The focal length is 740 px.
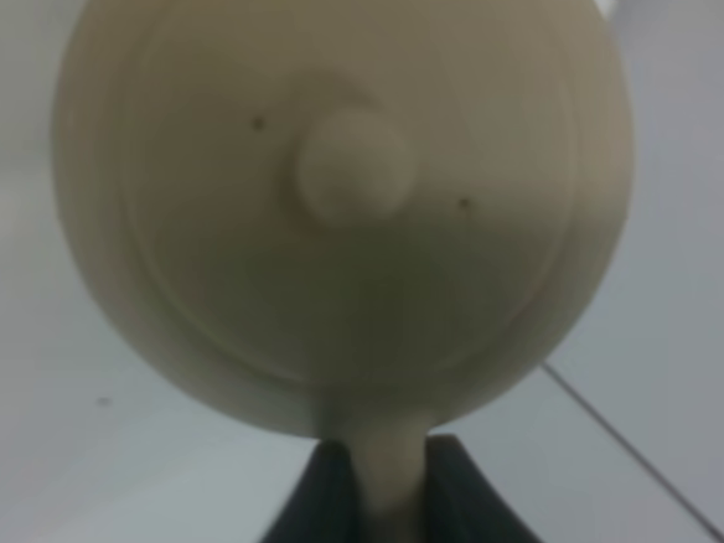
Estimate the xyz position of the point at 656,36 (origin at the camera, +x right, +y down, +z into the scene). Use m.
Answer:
(0.149, -0.119, 0.386)

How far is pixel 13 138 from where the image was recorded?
0.195 m

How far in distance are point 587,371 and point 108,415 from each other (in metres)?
0.266

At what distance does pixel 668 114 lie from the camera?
1.271 feet

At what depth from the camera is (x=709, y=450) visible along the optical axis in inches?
15.52

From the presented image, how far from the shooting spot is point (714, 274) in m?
0.380

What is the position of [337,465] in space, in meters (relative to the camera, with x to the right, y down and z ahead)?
(-0.003, 0.027, 0.104)

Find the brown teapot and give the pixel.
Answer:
(202,254)

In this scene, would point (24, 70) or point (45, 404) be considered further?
point (45, 404)

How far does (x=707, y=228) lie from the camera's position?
0.381m

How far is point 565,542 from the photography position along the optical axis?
45.5cm

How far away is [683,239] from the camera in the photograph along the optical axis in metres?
0.390

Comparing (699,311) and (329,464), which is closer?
(329,464)

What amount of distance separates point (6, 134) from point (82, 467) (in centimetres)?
17.3

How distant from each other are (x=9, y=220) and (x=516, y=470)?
1.159ft

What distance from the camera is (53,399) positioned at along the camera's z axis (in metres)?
0.276

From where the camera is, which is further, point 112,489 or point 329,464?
point 112,489

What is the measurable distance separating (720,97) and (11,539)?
0.382 metres
